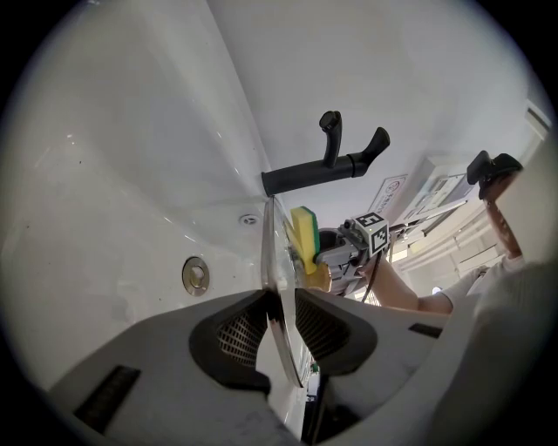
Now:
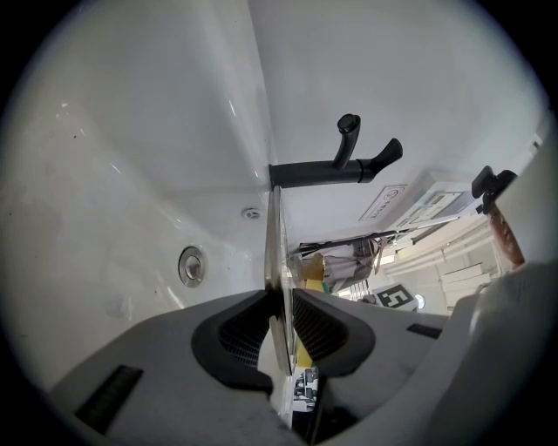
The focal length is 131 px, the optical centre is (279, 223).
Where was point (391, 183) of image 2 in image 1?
[390, 175]
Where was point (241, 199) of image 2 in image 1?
[235, 206]
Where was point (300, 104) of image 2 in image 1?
[284, 110]
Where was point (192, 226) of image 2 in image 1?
[194, 237]
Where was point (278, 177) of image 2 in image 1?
[271, 183]
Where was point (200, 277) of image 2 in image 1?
[205, 286]
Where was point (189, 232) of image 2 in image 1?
[192, 243]
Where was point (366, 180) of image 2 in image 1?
[359, 174]
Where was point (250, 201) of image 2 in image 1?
[246, 208]
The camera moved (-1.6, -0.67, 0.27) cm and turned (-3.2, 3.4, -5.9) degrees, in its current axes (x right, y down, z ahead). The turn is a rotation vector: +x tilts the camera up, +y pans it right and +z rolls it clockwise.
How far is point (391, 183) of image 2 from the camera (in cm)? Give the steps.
Match in image 1: (390, 175)
Lens distortion: too large to triangulate
Depth by eye ≈ 36.8 cm
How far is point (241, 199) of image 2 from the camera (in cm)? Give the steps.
Match in image 1: (235, 206)
Lens distortion: small
Without the rotation = (235, 206) rotated by (3.2, -3.4, 5.9) degrees = (228, 193)
Parallax in x = 228 - 241 = -13 px
Pixels from centre = 228 - 279 = -51 px
Depth = (focal length * move right - pixels from centre * move ahead) / parallax = (131 * (-1.6) - (-51) * 0.27) / (-13) = (-209.6 - (-13.77)) / (-13) = -195.83 / (-13) = 15.1 cm
